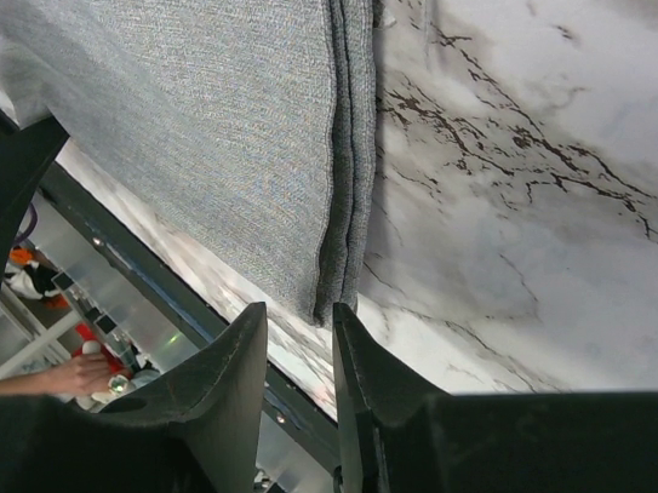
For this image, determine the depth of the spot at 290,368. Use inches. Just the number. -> 12
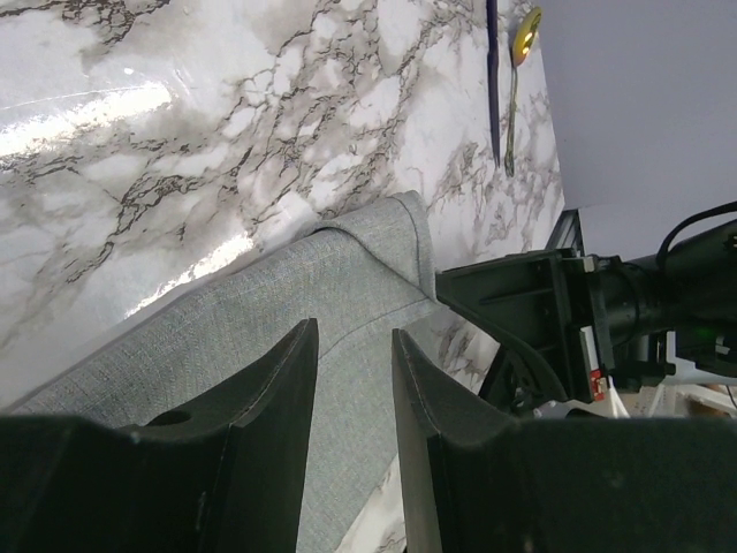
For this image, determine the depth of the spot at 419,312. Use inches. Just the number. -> 13
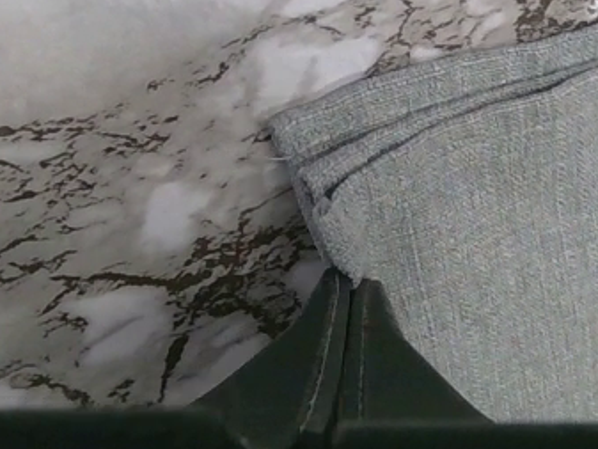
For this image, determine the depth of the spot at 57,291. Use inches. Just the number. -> 6
